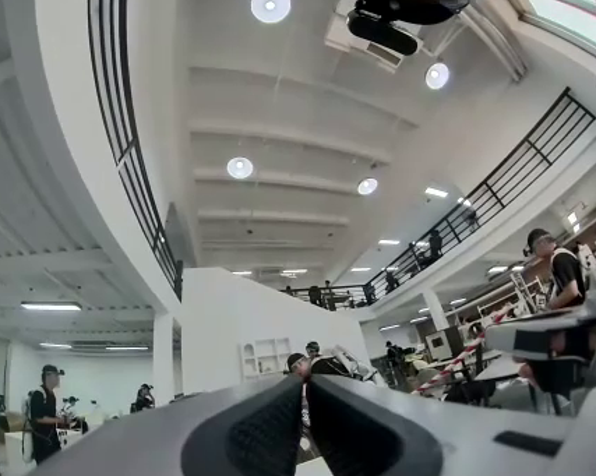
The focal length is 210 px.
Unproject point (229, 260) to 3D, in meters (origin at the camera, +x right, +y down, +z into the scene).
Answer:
(-2.968, 0.927, 8.891)

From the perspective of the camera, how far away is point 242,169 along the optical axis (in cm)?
443.2

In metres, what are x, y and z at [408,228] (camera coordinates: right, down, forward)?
(4.615, -0.502, 8.300)

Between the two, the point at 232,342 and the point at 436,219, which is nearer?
the point at 232,342

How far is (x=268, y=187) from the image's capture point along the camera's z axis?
22.015ft

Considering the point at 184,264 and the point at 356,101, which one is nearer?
the point at 356,101

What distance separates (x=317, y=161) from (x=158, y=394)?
6624 millimetres

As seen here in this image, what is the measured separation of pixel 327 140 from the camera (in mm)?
5608

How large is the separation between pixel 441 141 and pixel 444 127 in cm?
39.2

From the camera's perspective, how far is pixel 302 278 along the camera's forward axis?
1070.3 centimetres

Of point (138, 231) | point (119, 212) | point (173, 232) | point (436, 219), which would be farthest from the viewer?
point (436, 219)

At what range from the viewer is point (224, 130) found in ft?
15.588

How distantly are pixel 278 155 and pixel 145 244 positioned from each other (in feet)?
14.624

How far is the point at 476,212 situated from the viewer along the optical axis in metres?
4.652

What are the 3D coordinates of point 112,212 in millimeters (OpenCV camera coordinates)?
(-1598, -268, 1510)

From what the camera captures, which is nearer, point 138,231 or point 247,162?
point 138,231

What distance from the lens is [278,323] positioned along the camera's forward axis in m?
4.336

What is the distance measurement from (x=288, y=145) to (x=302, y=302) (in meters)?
4.179

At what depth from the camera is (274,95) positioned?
4355mm

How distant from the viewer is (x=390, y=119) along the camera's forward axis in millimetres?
5298

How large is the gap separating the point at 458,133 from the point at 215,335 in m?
7.655

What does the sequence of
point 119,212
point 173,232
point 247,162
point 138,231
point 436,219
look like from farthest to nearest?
point 436,219 > point 173,232 > point 247,162 > point 138,231 > point 119,212

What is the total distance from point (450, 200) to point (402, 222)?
2.090m
